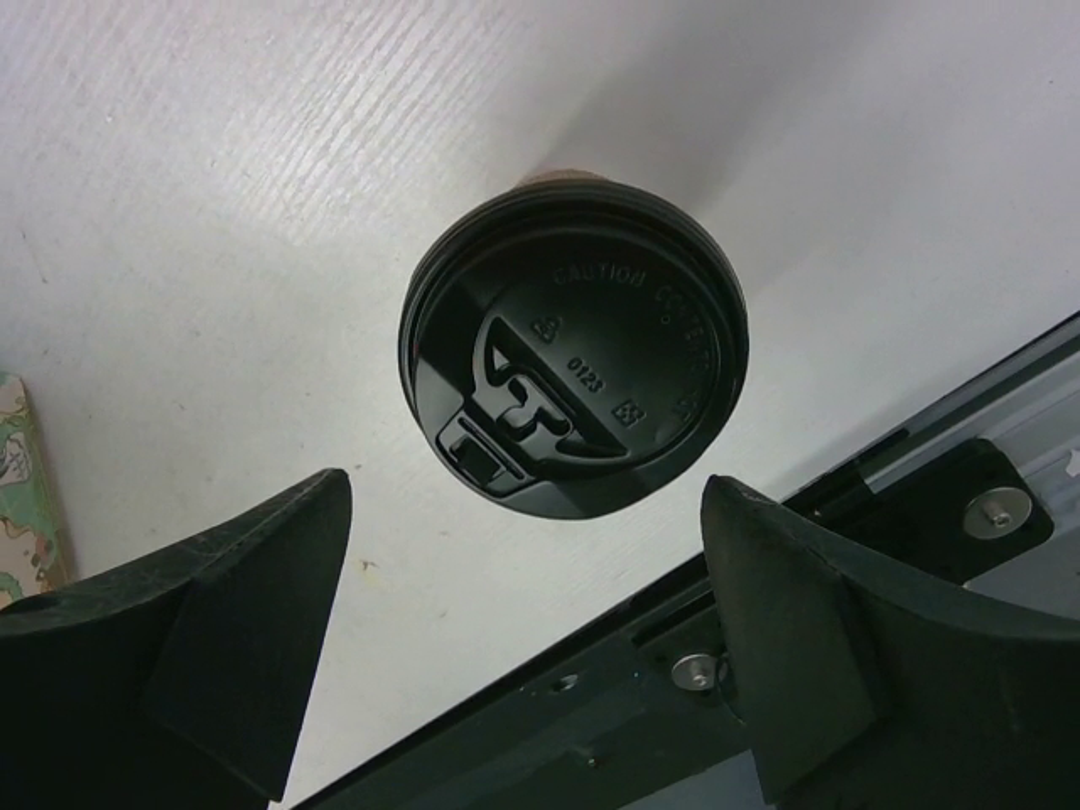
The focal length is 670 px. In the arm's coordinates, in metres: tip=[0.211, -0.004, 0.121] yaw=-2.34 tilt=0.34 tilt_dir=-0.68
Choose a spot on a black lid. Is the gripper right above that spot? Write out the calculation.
Black lid: at (571, 341)
Spot straight below the gripper: (527, 435)
Gap right in the picture ≈ 0.010 m
Gap up in the picture ≈ 0.025 m
Picture right, in the arm's axes = (cos(yaw), sin(yaw)) = (cos(-2.34), sin(-2.34)) = (-0.696, -0.718)
Picture up, in the arm's axes = (-sin(yaw), cos(yaw)) = (0.718, -0.696)
Move = gap right · picture right + gap up · picture up = 0.010 · (-0.696, -0.718) + 0.025 · (0.718, -0.696) = (0.011, -0.025) m
Target = tip + move = (0.211, -0.004) + (0.011, -0.025) = (0.222, -0.029) m
Length of the move = √(0.011² + (-0.025)²) = 0.027 m
Lined up (within 0.02 m)? 0.027 ≥ 0.02, so no
